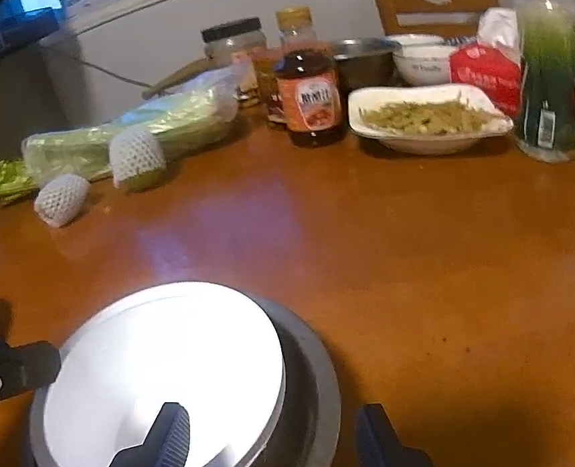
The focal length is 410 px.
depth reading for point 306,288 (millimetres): 261
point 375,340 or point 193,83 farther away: point 193,83
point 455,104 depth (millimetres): 427
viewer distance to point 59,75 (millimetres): 1293
